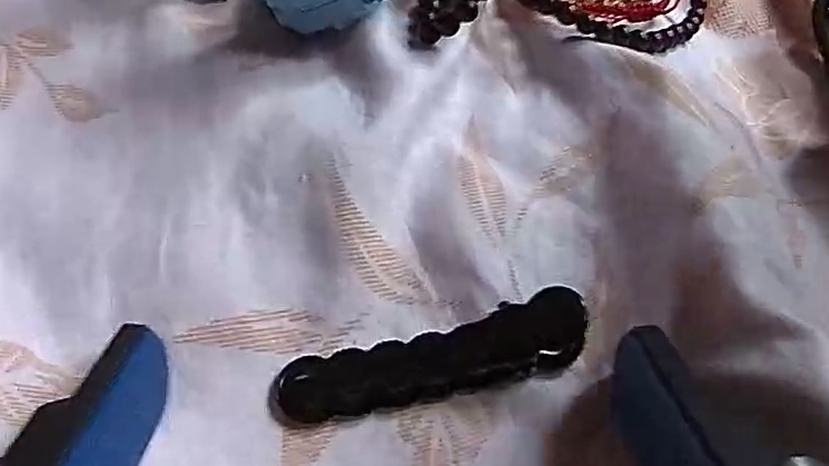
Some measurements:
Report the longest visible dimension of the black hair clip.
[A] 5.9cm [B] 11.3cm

[A]

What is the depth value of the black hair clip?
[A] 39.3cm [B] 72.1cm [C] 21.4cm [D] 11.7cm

[D]

